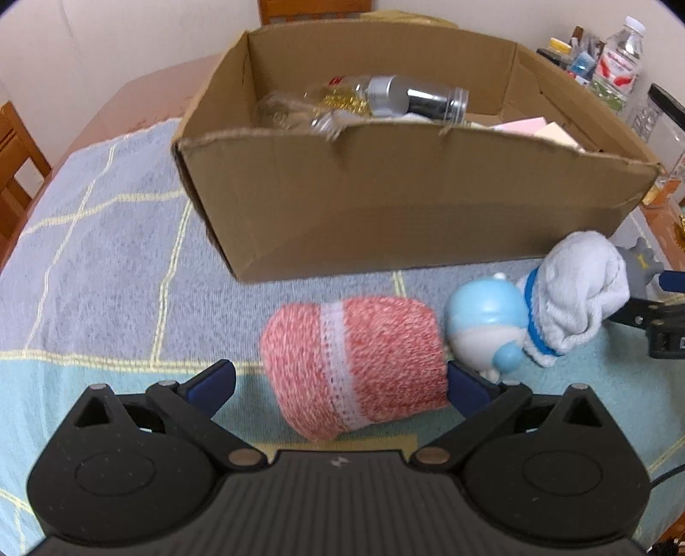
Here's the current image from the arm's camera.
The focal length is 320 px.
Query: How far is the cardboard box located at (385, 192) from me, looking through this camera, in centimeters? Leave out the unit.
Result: 13.2
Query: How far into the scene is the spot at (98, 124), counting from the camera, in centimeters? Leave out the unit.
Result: 35.9
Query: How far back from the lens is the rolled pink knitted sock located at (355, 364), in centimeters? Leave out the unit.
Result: 13.0
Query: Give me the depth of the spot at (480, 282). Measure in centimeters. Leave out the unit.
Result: 14.7
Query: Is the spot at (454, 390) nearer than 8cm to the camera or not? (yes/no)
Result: No
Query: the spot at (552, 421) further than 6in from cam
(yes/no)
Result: No
